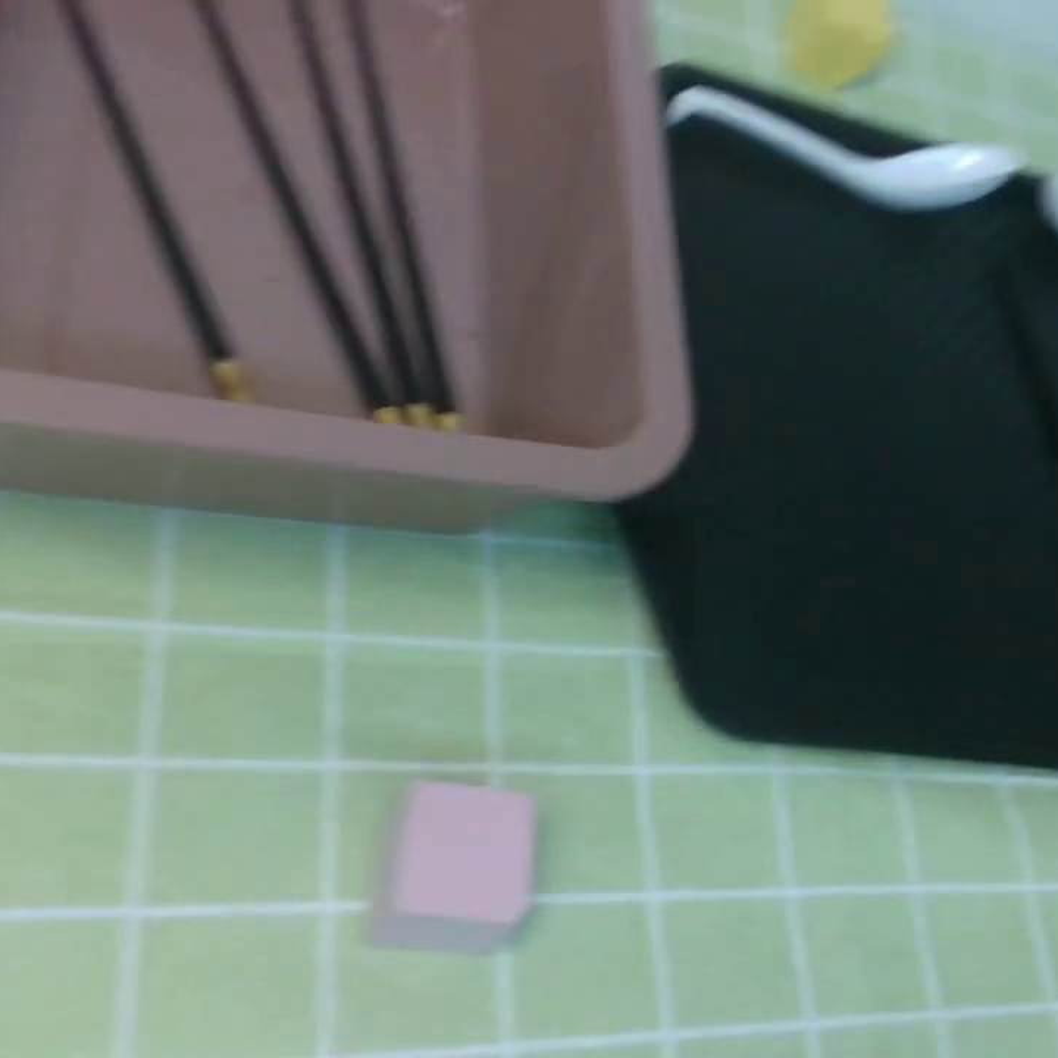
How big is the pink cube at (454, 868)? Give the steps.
Physical span ≈ 4.3 cm
Edges: (446, 949), (464, 785)
Span in pixels = √((464 − 446)² + (949 − 785)²) = 165 px
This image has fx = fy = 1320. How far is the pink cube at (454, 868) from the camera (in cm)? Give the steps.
Depth = focal length × physical span / span in pixels = 1320 × 4.3 / 165 = 34.4 cm
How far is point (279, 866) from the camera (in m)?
0.352
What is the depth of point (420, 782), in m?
0.346
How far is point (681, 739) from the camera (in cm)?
42.9
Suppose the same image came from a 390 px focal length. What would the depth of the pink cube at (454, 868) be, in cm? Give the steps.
Depth = focal length × physical span / span in pixels = 390 × 4.3 / 165 = 10.2 cm
